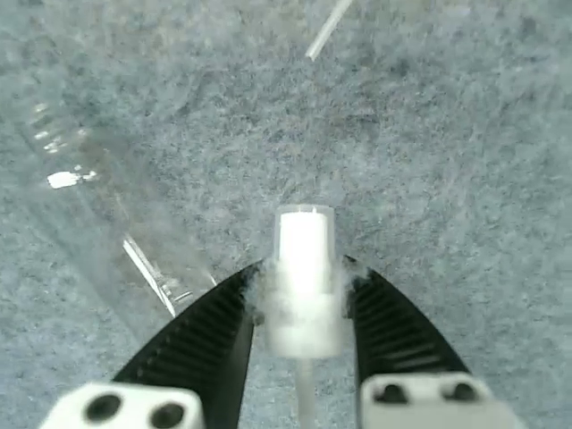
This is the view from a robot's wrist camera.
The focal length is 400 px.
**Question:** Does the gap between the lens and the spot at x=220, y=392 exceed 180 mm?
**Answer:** No

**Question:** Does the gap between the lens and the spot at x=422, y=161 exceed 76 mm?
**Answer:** Yes

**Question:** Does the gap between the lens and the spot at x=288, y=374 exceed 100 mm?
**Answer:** Yes

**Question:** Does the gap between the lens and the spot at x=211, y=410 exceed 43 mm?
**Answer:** Yes

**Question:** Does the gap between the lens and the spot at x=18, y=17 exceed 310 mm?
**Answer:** No

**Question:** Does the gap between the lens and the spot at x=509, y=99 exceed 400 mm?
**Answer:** No

